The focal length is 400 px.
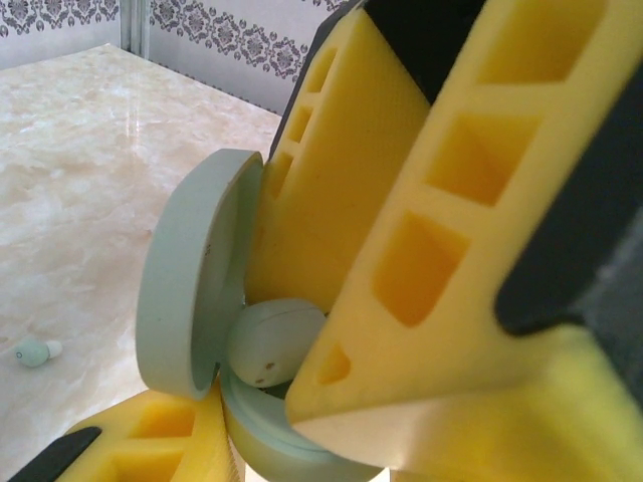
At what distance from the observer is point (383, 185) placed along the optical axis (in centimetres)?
8.7

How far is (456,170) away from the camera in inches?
1.57

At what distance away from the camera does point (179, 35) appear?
0.74 meters

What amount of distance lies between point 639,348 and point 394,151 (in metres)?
0.07

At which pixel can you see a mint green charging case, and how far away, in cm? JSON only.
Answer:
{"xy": [263, 434], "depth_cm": 7.0}

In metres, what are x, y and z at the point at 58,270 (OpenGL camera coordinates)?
(-0.218, -0.022, -0.333)

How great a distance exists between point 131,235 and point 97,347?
12.8 cm

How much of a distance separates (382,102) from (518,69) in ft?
0.15

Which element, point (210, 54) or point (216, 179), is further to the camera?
point (210, 54)

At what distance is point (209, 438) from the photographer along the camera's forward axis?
0.07 metres

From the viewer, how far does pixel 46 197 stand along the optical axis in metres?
0.39

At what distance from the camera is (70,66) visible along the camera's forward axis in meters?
0.60

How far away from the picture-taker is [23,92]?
1.689 ft

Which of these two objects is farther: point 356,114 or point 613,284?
point 356,114

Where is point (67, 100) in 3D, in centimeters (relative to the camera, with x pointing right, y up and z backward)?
(-33.6, 19.5, -53.2)

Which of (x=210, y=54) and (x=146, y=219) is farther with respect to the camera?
(x=210, y=54)

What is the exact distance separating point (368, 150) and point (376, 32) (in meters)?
0.02

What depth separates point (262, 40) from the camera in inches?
27.66
